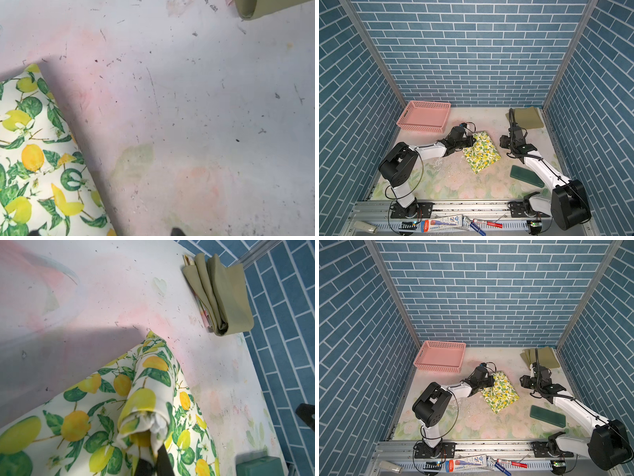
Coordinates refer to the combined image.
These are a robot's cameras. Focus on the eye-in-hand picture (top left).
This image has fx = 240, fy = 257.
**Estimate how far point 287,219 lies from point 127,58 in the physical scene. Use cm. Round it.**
19 cm.

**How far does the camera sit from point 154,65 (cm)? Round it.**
26 cm.

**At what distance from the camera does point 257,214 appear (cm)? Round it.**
22 cm.

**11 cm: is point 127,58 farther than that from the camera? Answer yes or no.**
Yes.

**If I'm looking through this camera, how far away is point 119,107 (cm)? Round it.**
25 cm.

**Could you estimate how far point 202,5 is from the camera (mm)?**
266 mm.

